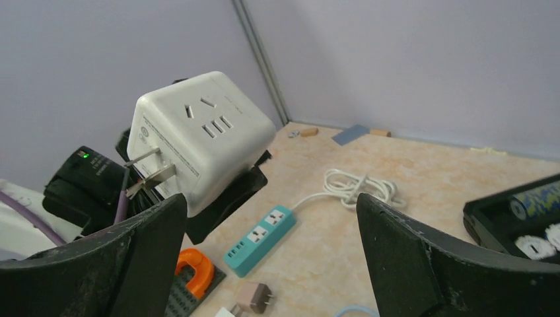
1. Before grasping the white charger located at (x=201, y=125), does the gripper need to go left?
Yes.
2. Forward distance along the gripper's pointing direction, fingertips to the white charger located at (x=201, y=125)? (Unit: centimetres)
About 2.2 centimetres, forward only.
